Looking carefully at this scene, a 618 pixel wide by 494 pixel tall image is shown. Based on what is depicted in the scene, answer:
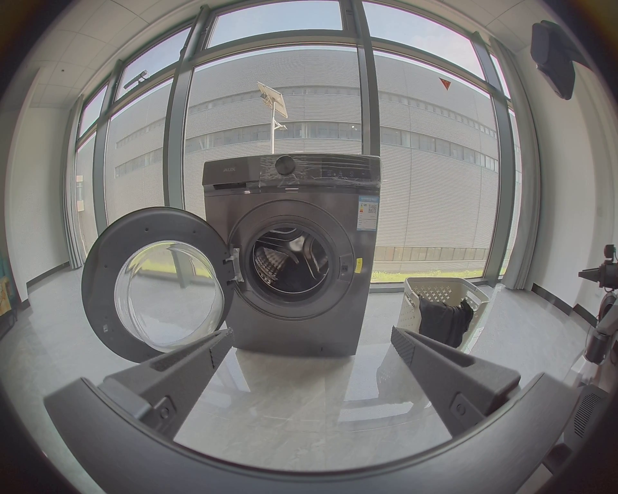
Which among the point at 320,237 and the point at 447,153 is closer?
the point at 320,237

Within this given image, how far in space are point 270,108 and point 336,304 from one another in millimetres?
1286

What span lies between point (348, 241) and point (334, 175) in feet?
0.685

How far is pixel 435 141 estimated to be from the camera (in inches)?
36.90

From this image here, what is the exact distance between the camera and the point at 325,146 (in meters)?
1.021

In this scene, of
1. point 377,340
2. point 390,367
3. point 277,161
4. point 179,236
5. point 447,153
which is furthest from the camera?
point 447,153

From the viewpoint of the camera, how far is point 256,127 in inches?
39.50

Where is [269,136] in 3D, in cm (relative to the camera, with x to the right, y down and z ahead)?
(-27.3, -76.5, 101.9)

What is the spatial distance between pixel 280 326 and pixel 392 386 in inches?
20.96

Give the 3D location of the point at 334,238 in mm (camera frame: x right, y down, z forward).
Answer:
(82, -25, 533)

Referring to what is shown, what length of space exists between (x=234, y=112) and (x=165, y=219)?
1.157m

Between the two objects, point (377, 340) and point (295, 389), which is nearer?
point (295, 389)

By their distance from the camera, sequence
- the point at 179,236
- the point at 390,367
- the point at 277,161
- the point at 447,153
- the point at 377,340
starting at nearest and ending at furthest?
the point at 179,236 < the point at 277,161 < the point at 390,367 < the point at 377,340 < the point at 447,153

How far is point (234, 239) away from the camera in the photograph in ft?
1.789

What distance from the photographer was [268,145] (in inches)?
40.72

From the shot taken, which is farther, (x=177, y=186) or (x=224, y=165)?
(x=177, y=186)

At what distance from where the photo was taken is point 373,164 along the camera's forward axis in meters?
0.458

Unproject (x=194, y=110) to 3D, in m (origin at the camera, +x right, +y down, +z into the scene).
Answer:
(-0.947, -1.122, 0.960)

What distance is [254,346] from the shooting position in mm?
680

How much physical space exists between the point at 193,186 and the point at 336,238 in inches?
49.18

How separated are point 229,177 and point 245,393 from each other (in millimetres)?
792

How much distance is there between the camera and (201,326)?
1.297 feet

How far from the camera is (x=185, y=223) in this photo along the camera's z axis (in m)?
0.377
